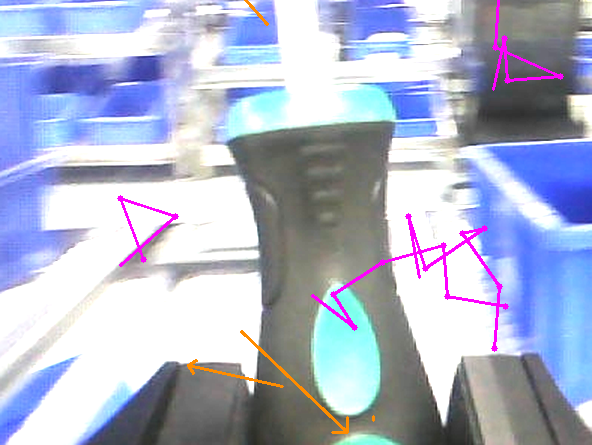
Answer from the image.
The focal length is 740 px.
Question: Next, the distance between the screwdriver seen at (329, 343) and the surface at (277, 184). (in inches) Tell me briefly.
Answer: I get 1.0 in.

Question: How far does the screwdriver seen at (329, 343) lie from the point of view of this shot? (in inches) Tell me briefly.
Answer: Around 4.1 in.

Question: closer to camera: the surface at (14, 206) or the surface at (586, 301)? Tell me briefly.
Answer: The nearer one is the surface at (586, 301).

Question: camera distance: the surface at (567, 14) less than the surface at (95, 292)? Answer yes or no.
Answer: no

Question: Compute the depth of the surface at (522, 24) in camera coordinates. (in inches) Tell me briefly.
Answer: Around 117.6 in.

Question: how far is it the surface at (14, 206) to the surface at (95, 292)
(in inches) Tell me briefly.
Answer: Around 7.7 in, point to point.

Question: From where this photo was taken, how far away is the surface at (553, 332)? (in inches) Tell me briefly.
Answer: About 24.9 in from the camera.

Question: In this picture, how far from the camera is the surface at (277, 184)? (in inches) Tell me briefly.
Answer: Roughly 4.4 in from the viewpoint.

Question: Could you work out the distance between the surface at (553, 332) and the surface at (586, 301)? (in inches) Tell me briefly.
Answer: They're about 1.8 in apart.

